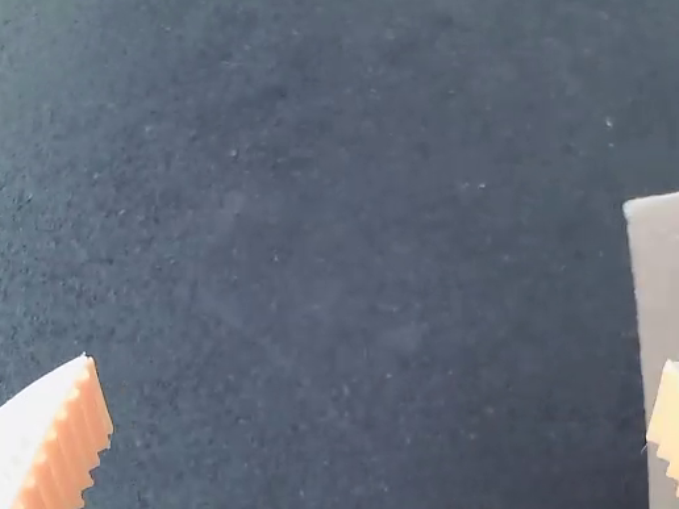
[request] Is it pixel (358, 221) or pixel (49, 401) that's farther from the camera?
[reply] Pixel (358, 221) is the farther one.
[request] Is it pixel (611, 370) or pixel (483, 7) that's farther from the camera?
[reply] Pixel (483, 7) is the farther one.
[request] Give the depth of pixel (216, 101) relative to the camera. Roughly is fine.
[reply] It's roughly 12 inches from the lens.
[request] How far away does pixel (525, 321) sit from the point where this was shot? Roughly is fine.
[reply] Roughly 11 inches from the viewpoint.
[request] depth from camera for pixel (553, 396)
Roughly is fine.
[reply] That's 10 inches.
[request] In three-dimensional space, how far apart are pixel (553, 396) and pixel (216, 101)? Roughly is fine.
[reply] I get 7 inches.
